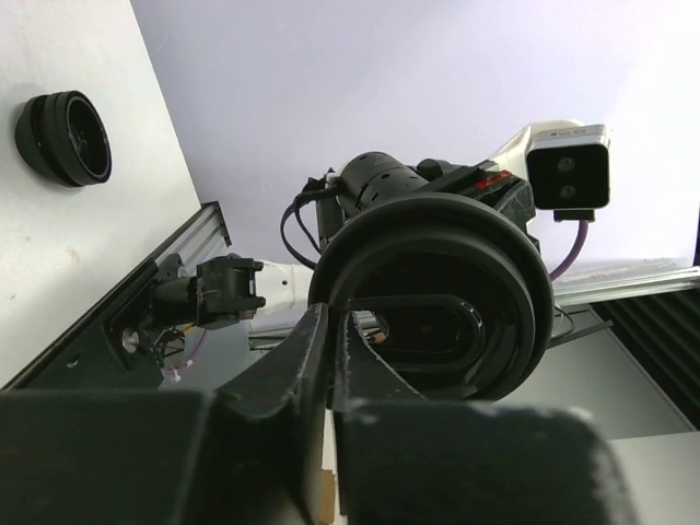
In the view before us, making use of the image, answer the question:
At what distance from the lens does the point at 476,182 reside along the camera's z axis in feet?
0.767

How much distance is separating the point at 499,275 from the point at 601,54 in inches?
30.00

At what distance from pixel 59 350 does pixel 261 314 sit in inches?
8.38

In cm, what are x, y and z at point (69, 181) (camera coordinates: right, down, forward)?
(-27.4, -8.5, 41.8)

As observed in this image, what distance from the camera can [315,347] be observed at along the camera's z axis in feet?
0.342

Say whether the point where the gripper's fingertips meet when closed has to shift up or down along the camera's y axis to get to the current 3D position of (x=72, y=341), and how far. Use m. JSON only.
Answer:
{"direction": "down", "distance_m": 0.057}

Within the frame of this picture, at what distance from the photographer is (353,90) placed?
73.5 cm

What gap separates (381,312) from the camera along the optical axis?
0.150 metres

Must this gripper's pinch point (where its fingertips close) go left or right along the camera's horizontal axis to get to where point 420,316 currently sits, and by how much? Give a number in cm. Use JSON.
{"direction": "right", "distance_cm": 3.1}

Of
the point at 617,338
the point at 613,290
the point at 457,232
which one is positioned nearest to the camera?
the point at 457,232

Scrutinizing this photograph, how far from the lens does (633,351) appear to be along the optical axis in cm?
288.7

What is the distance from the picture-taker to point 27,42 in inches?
16.71

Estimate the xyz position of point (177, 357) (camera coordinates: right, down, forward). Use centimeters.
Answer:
(-24.3, 12.8, 61.2)

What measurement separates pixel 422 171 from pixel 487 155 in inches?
20.82

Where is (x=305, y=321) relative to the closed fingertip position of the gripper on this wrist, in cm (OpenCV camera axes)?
(-0.7, -0.1, -2.2)

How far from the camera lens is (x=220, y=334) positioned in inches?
30.32

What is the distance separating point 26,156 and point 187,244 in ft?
1.005

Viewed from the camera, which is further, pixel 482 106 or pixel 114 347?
pixel 482 106

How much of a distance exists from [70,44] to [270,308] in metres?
0.382

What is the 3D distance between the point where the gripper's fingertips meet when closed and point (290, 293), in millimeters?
407

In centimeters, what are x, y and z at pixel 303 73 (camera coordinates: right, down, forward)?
(-7.5, -32.8, 72.4)

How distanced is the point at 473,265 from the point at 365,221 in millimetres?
38

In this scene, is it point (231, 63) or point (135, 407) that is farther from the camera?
point (231, 63)

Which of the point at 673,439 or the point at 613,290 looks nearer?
the point at 613,290

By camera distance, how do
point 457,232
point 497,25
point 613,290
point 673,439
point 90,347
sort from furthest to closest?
point 673,439
point 613,290
point 497,25
point 90,347
point 457,232

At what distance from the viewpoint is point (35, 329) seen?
0.384 meters

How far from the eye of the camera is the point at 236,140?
774 millimetres
